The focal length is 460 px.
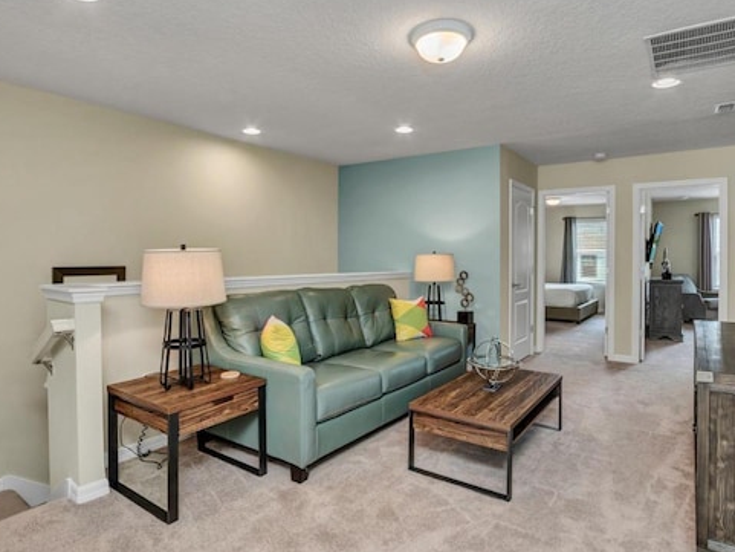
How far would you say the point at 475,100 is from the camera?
3308 millimetres

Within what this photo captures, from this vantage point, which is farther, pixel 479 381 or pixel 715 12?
pixel 479 381

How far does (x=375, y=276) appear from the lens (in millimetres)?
4738

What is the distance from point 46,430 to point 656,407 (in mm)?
4633

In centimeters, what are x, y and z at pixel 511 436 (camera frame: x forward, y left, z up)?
(236, -74, -83)

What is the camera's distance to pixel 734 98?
3.29m

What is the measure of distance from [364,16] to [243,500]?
8.09ft

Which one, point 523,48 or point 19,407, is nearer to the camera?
point 523,48

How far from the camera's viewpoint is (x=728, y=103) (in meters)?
3.38

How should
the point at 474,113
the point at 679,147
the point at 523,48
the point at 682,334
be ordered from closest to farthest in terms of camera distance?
the point at 523,48 < the point at 474,113 < the point at 679,147 < the point at 682,334

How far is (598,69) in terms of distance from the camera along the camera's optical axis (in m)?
2.77

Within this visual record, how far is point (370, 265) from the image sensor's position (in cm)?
562

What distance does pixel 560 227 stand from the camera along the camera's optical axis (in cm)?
1039

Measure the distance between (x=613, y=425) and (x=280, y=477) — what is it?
2435 millimetres

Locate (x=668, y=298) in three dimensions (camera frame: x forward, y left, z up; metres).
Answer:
(6.76, -4.44, -0.34)

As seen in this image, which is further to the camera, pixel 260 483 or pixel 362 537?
pixel 260 483

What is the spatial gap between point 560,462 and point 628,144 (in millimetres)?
3394

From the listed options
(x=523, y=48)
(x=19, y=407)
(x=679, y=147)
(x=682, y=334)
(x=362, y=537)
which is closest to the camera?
(x=362, y=537)

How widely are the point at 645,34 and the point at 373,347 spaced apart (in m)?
2.73

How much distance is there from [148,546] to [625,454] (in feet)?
8.98

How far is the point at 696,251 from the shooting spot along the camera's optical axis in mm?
9154

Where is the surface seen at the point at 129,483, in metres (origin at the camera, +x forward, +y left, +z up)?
(2.57, 1.34, -1.17)

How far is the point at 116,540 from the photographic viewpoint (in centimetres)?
206
